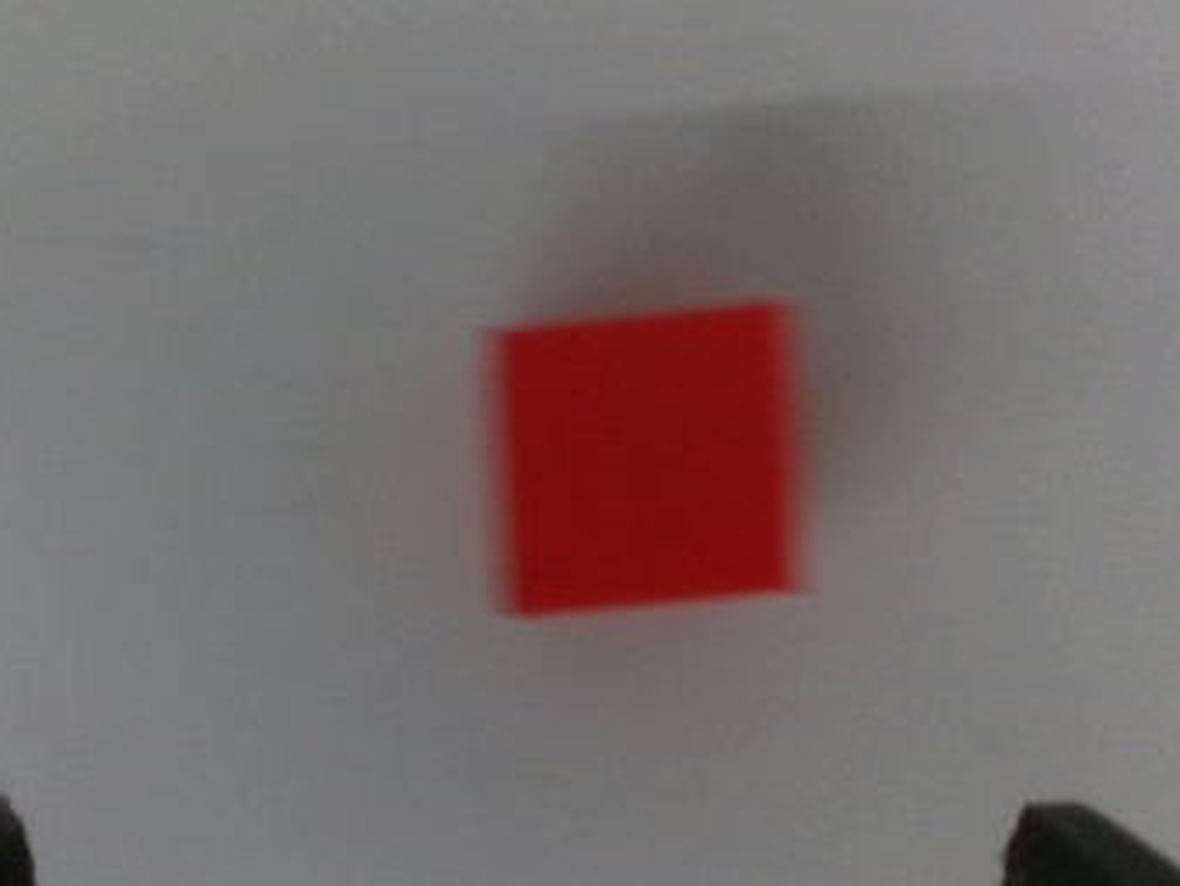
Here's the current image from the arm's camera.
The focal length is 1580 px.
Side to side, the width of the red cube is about 1.9 inches.
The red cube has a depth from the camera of 9.9 inches.
